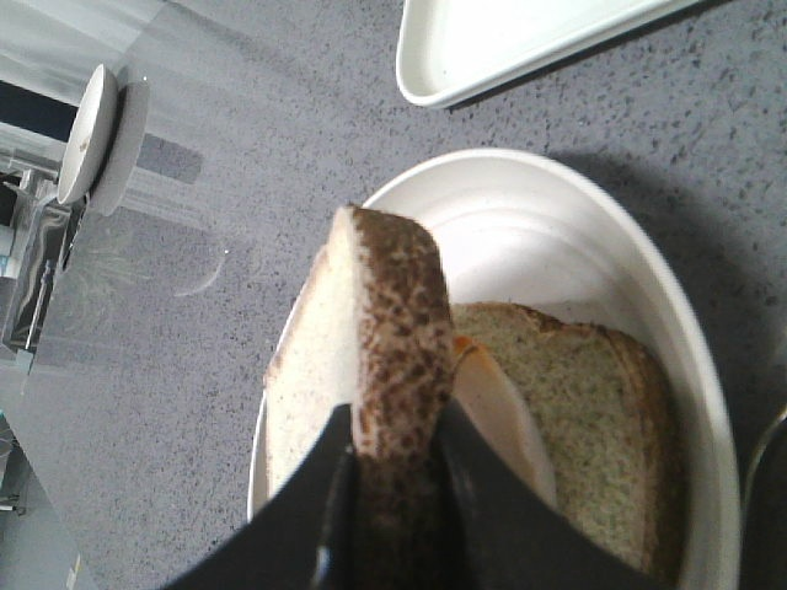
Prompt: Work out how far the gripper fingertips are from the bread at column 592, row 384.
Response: 2in

